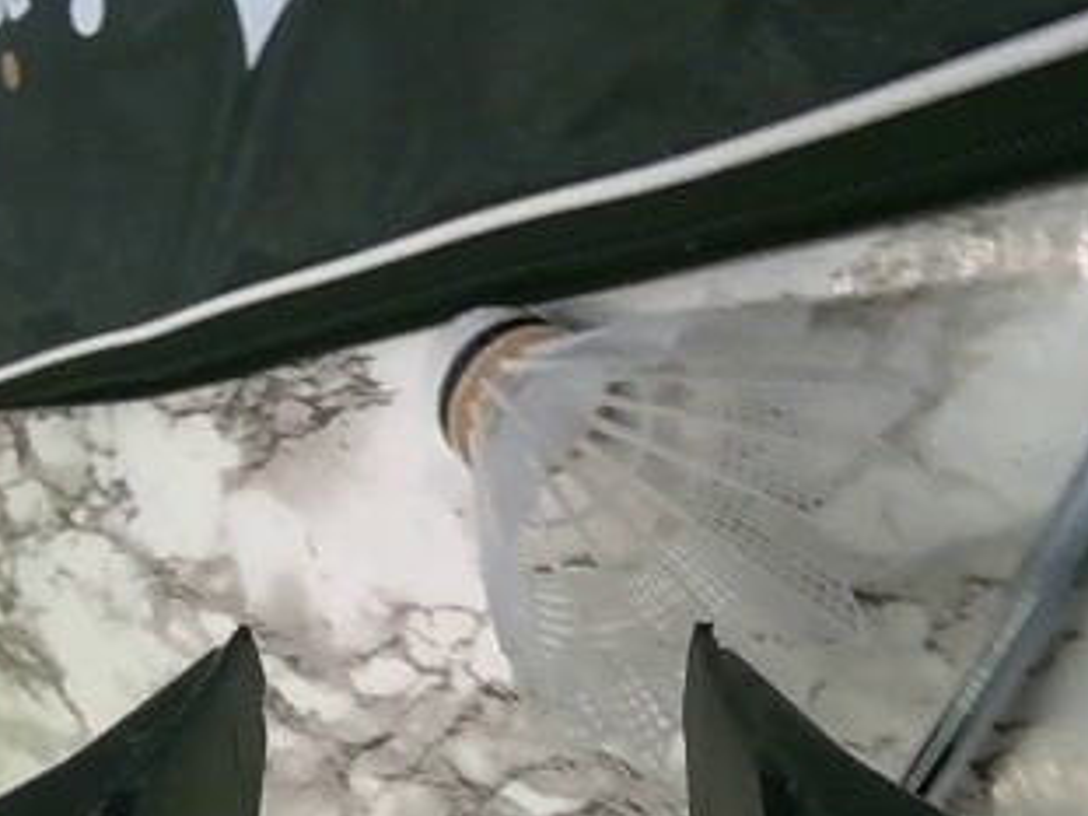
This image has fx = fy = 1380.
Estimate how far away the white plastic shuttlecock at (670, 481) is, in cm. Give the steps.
Actual size ≈ 6.9 cm
Opposite edges: (667, 316), (677, 736)
Apparent size = sqrt((677 - 667)^2 + (736 - 316)^2) = 420 px
Depth = focal length * actual size / apparent size = 1380 * 6.9 / 420 = 22.7 cm
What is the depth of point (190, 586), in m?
0.349
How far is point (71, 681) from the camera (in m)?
0.418
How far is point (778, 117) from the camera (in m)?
0.168
